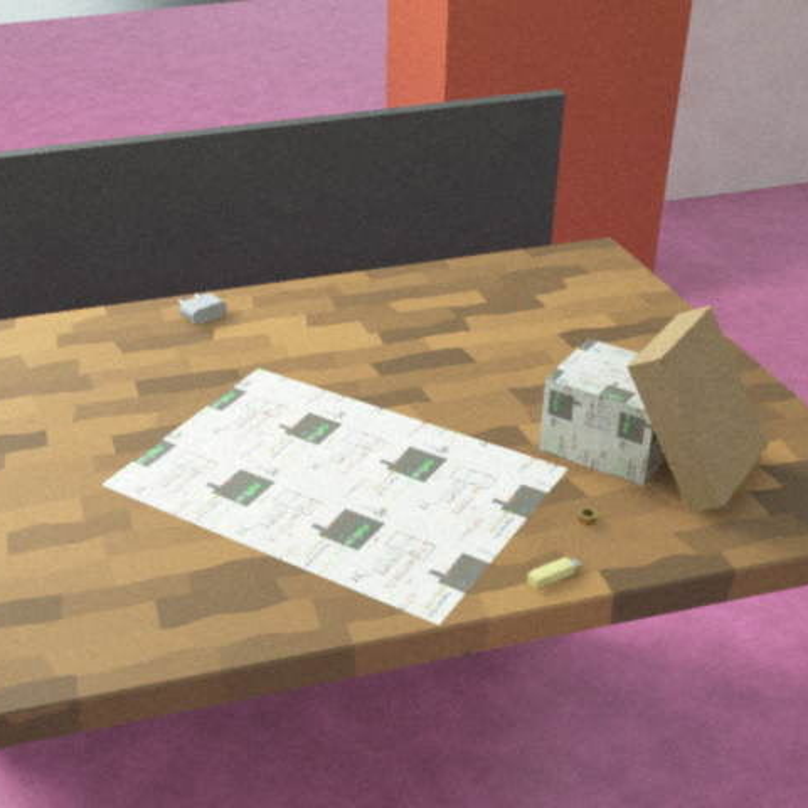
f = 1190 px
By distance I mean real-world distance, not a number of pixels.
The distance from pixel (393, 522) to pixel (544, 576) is 123 mm.
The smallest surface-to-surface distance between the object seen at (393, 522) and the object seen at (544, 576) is 30 mm.
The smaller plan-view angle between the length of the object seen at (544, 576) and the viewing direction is 57°.
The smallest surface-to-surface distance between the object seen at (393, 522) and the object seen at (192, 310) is 106 mm.
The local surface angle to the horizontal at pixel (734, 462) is 59°.
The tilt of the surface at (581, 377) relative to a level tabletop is 0°.
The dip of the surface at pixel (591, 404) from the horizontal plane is 90°.
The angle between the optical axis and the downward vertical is 58°.
